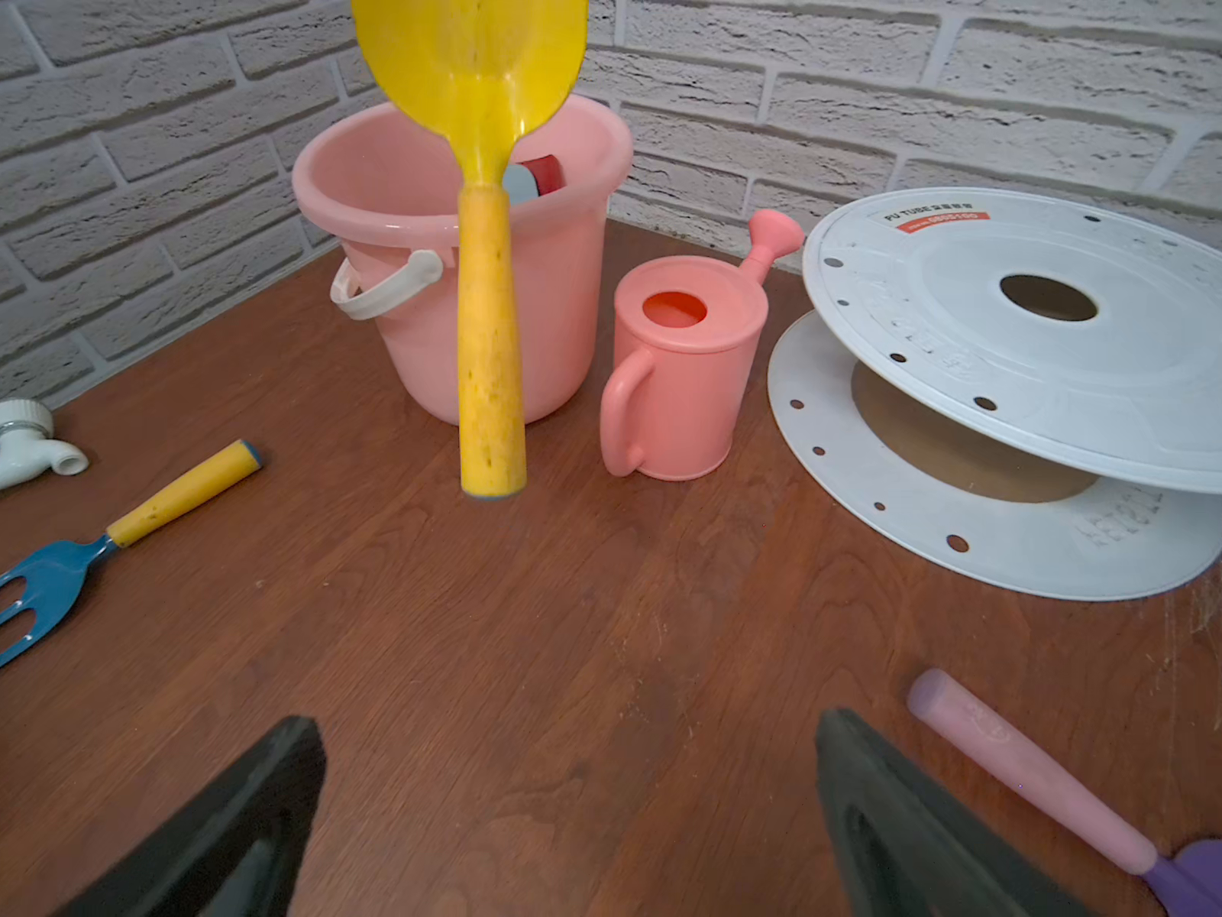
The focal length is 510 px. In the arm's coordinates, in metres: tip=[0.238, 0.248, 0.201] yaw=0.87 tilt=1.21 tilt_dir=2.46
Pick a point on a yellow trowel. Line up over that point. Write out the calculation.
Yellow trowel: pixel (475, 65)
Spot straight below the gripper: (598, 873)
Error right in the image ≈ -0.035 m
Error up in the image ≈ 0.201 m
Image right, in the arm's axes = (cos(yaw), sin(yaw)) = (cos(0.87), sin(0.87)) = (0.645, 0.764)
Image up, in the arm's axes = (-sin(yaw), cos(yaw)) = (-0.764, 0.645)
Move = error right × image right + error up × image up = -0.035 × (0.645, 0.764) + 0.201 × (-0.764, 0.645) = (-0.176, 0.103) m
Goal = tip + move = (0.238, 0.248) + (-0.176, 0.103) = (0.062, 0.351) m
Length of the move = √((-0.176)² + 0.103²) = 0.204 m
Already lined up (within 0.02 m)? 0.204 ≥ 0.02, so no
